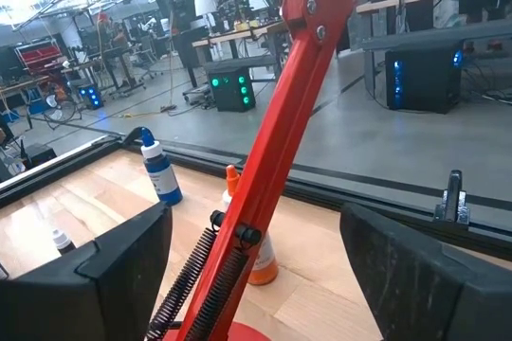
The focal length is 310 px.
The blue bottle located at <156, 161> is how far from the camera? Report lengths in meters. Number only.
0.429
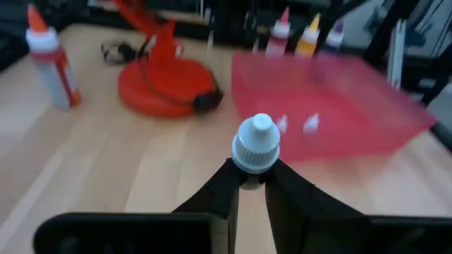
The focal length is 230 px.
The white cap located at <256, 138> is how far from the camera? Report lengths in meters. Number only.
0.077
